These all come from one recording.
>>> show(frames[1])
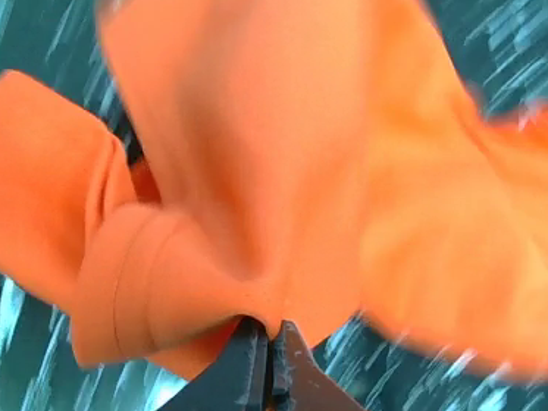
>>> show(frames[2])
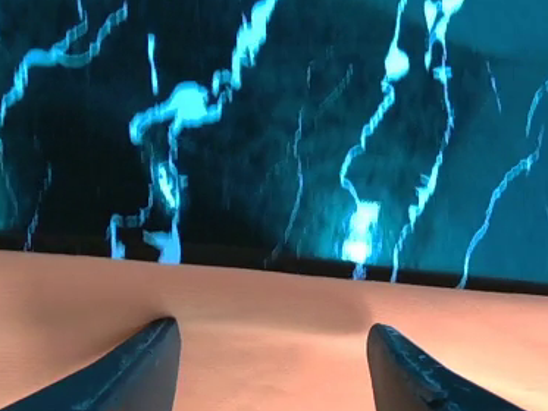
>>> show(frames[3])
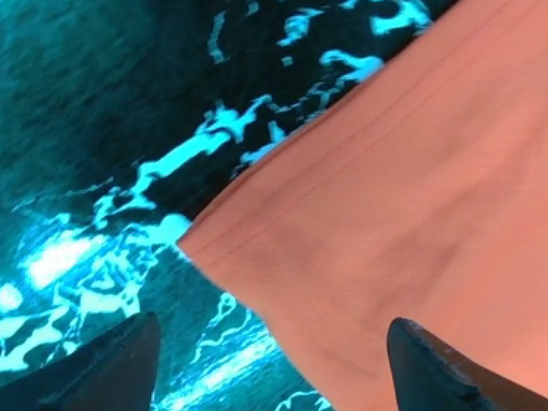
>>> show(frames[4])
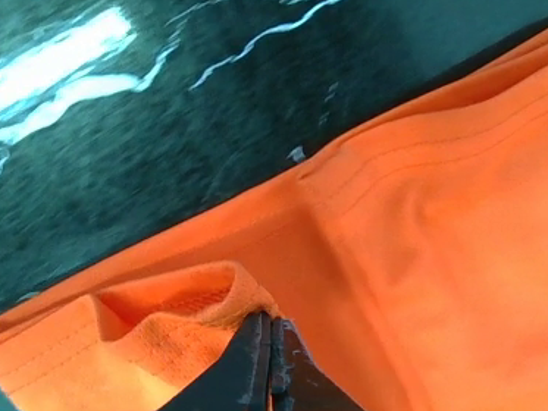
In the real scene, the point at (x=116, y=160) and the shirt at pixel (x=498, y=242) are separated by 124 millimeters, point to point.
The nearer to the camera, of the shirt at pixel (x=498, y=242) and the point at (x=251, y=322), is the point at (x=251, y=322).
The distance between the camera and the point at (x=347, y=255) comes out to 183 millimeters.
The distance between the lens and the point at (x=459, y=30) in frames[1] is 541 millimeters.
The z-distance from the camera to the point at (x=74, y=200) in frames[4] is 180 millimeters.
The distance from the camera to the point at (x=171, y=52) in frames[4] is 173 millimeters.
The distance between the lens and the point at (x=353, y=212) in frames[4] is 179 millimeters.
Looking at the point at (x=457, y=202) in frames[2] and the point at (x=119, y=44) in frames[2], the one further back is the point at (x=457, y=202) in frames[2].
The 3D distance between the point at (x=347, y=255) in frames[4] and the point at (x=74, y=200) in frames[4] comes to 88 millimeters.
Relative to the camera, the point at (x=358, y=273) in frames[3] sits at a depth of 202 millimeters.
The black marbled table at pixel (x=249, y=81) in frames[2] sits 142 millimeters from the camera.
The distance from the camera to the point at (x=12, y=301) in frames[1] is 362 millimeters.
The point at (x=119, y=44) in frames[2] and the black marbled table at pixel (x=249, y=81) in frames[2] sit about 31 millimeters from each other.
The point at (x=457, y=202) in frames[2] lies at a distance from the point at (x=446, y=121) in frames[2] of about 25 millimeters.
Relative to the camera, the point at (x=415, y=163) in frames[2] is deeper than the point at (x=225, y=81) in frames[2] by 24 millimeters.
